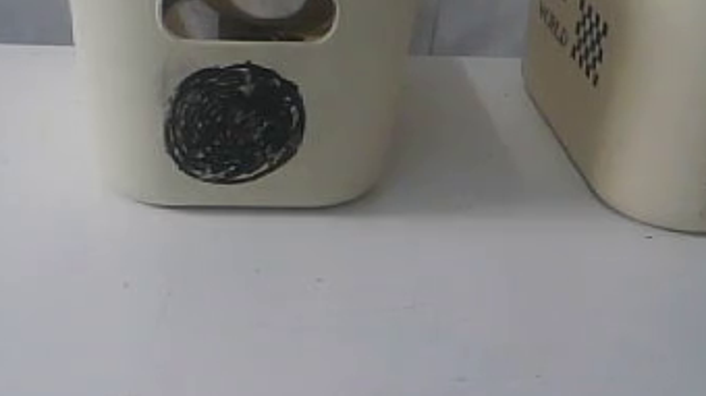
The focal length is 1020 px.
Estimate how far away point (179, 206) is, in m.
0.520
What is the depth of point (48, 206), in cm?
51.8
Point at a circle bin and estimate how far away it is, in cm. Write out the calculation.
Position in the image: (204, 123)
Opposite edges: (73, 25), (412, 25)
Size in the image = 412 - 73 = 339 px
True size: about 15.6 cm
Depth = focal length * true size / size in the image = 1020 * 15.6 / 339 = 46.9 cm
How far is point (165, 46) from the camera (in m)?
0.456
